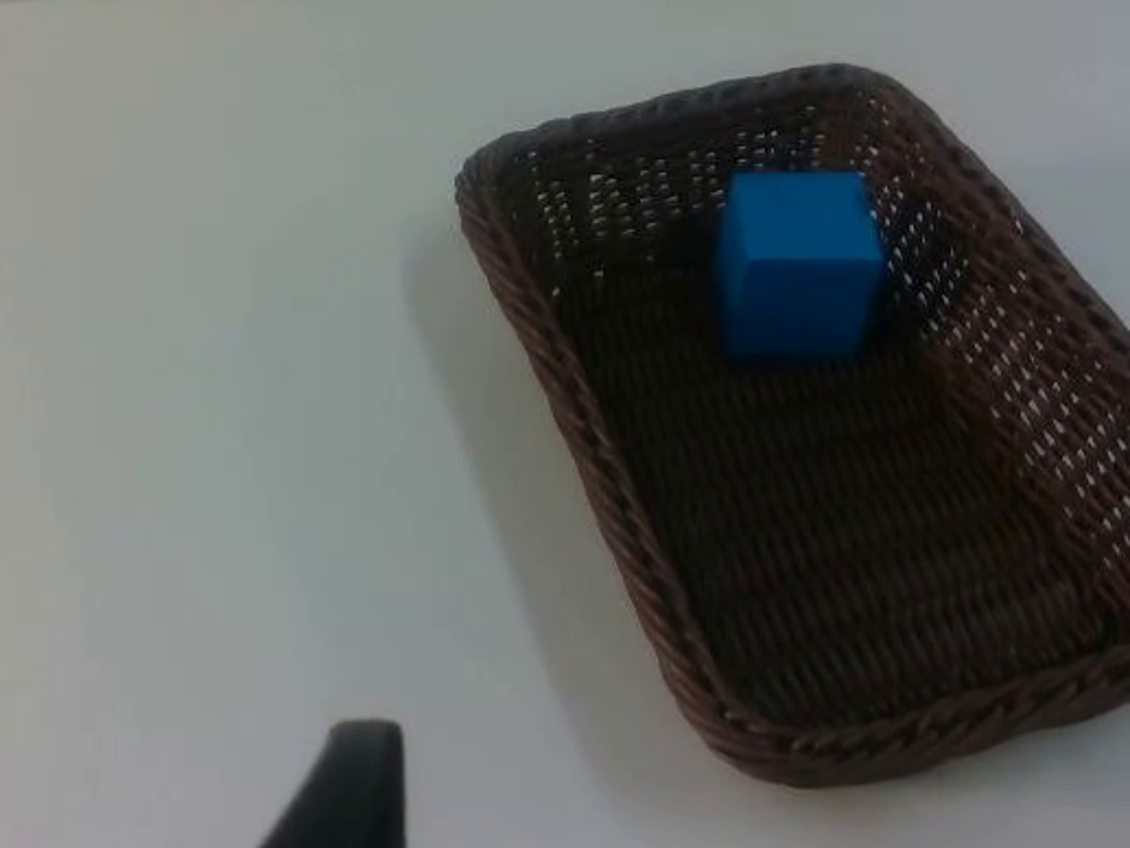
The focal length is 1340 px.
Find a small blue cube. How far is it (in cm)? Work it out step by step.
Position in the image: (803, 252)
Endpoints: (801, 173), (801, 357)
Apparent span = 357 - 173 = 184 px
Real span ≈ 7.0 cm
Depth = focal length · real span / apparent span = 1340 · 7.0 / 184 = 51.0 cm
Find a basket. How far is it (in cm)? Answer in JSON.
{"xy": [870, 549], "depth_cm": 47.1}
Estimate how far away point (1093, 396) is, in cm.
45.6
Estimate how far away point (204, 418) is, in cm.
53.2
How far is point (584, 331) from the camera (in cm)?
54.4
